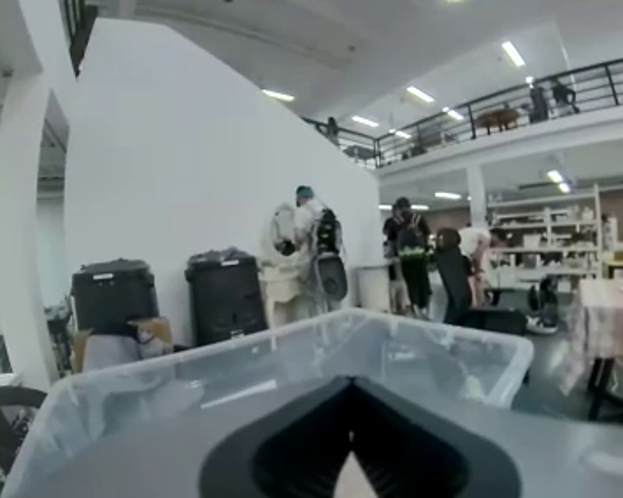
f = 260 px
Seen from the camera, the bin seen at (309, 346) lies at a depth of 0.562 meters.
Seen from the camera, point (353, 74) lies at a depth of 6.470 meters.
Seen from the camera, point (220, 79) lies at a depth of 2.723 meters.
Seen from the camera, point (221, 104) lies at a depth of 2.737 meters.
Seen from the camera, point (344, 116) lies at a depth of 7.980 meters.
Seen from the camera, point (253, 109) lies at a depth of 2.985 meters.
